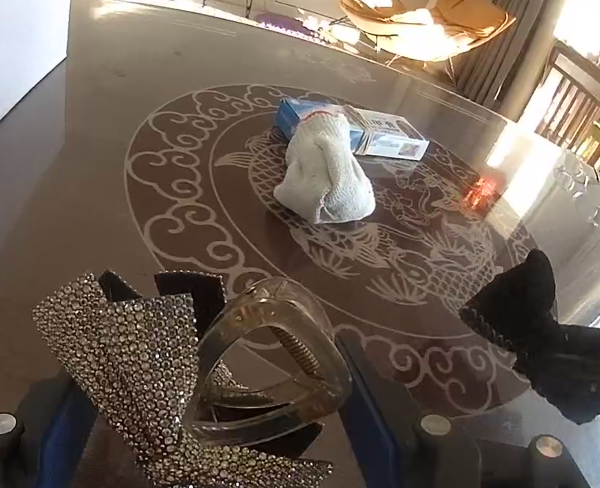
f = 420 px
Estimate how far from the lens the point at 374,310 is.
The depth at the point at 374,310 is 0.232 metres.
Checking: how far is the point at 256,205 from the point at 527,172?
A string stretched from the point at 256,205 to the point at 527,172 would measure 0.418 metres.
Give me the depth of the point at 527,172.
The point at 527,172 sits 0.497 metres from the camera.
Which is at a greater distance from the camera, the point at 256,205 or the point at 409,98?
As for the point at 256,205 and the point at 409,98, the farther away is the point at 409,98.
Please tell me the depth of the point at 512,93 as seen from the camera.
The camera sees the point at 512,93 at a depth of 2.359 metres.
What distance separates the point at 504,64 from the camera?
The point at 504,64 appears at a camera distance of 2.332 metres.
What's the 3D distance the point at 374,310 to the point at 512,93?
The 3D distance between the point at 374,310 and the point at 512,93 comes to 2.716 metres.
